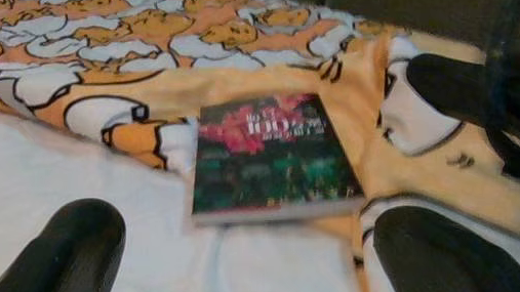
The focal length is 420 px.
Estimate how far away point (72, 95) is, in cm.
45.9
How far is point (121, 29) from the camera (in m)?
0.780
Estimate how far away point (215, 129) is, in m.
0.440
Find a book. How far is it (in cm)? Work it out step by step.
Location: (271, 163)
Opposite edges: (196, 163), (343, 152)
Apparent span = sqrt((343 - 196)**2 + (163 - 152)**2) = 147 px
Physical span ~ 13.7 cm
Distance from the camera = focal length * physical span / apparent span = 420 * 13.7 / 147 = 39.1 cm
